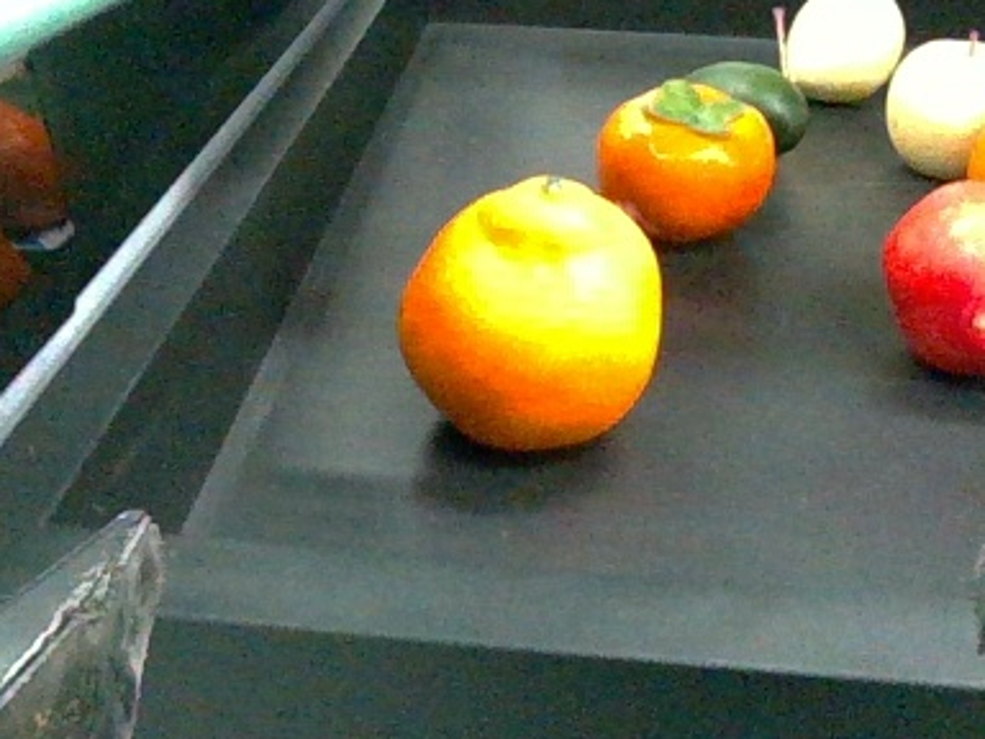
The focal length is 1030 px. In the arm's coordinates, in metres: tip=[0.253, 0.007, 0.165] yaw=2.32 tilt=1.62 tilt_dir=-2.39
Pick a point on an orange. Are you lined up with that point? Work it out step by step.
Orange: pixel (529, 311)
Spot straight below the gripper: below the picture
Gap right in the picture ≈ 0.010 m
Gap up in the picture ≈ 0.208 m
Picture right, in the arm's axes = (cos(yaw), sin(yaw)) = (cos(2.32), sin(2.32)) = (-0.681, 0.732)
Picture up, in the arm's axes = (-sin(yaw), cos(yaw)) = (-0.732, -0.681)
Move = gap right · picture right + gap up · picture up = 0.010 · (-0.681, 0.732) + 0.208 · (-0.732, -0.681) = (-0.159, -0.134) m
Target = tip + move = (0.253, 0.007) + (-0.159, -0.134) = (0.094, -0.127) m
Length of the move = √((-0.159)² + (-0.134)²) = 0.208 m
Lined up (within 0.02 m)? 0.208 ≥ 0.02, so no
